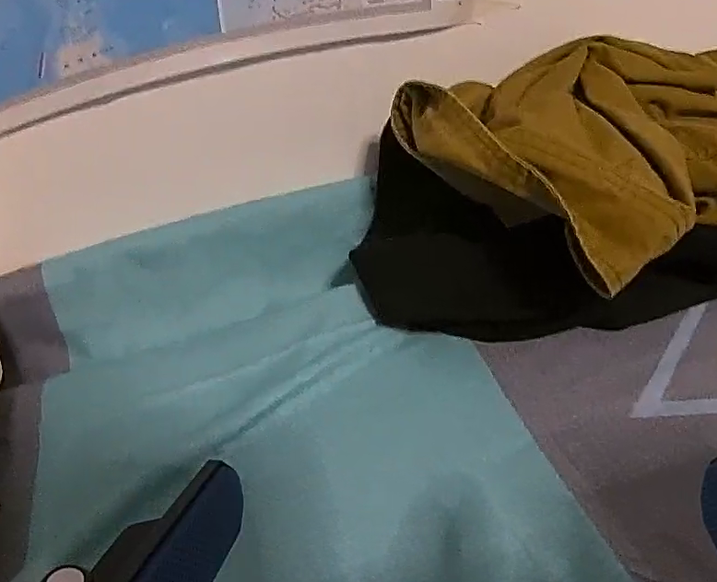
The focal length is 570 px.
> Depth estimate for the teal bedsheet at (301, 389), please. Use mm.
274 mm
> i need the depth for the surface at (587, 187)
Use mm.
235 mm
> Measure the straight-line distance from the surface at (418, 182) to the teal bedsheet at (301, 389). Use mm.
143 mm
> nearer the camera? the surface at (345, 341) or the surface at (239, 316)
The surface at (345, 341)
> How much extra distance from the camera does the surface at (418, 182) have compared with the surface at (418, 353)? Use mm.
53 mm
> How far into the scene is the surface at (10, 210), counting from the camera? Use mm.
322 mm
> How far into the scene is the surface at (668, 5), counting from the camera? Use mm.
359 mm
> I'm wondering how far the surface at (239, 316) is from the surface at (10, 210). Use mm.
175 mm
